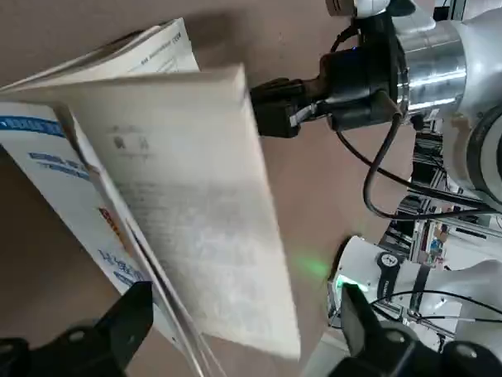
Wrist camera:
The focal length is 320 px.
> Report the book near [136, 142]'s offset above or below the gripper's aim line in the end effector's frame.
A correction of 70 millimeters up.
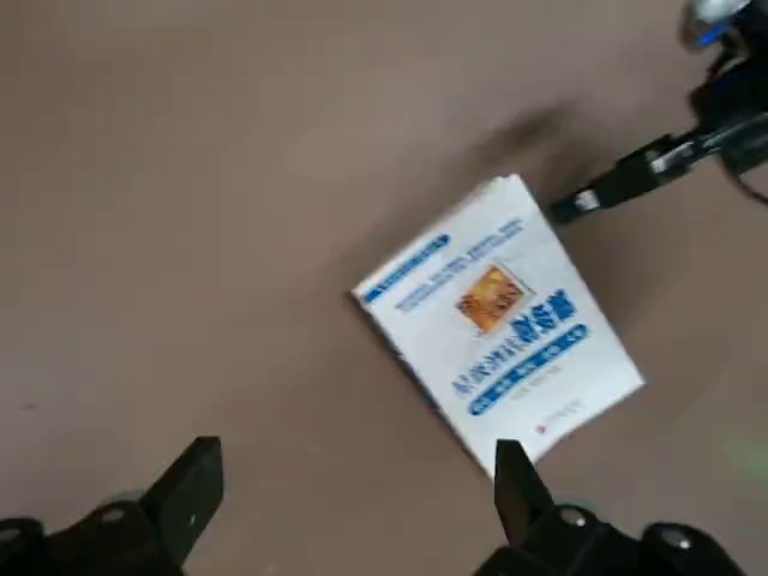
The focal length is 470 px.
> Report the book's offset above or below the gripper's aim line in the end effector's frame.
A correction of 8 millimeters up.
